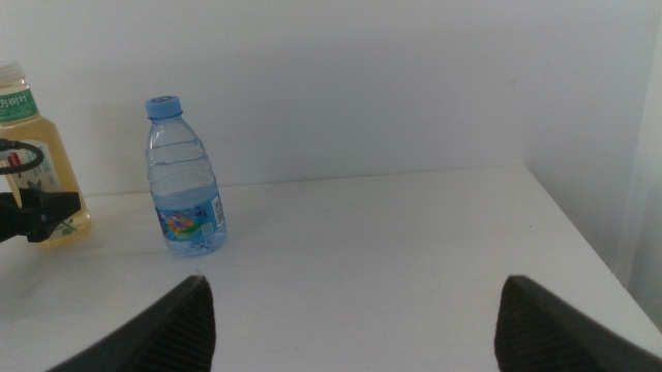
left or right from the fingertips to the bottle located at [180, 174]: left
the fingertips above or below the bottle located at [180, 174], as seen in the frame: below
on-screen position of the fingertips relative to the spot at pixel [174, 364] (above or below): above
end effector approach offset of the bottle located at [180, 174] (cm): 34.6
